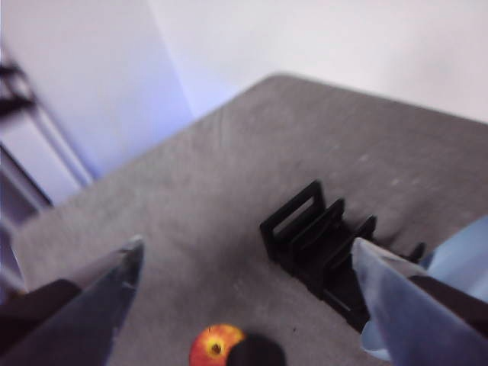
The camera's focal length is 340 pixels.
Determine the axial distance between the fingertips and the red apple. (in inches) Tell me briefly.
That'd be 7.0 inches.
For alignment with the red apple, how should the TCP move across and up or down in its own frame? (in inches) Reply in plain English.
1.6 inches to the left and 9.3 inches down to line up with the red apple.
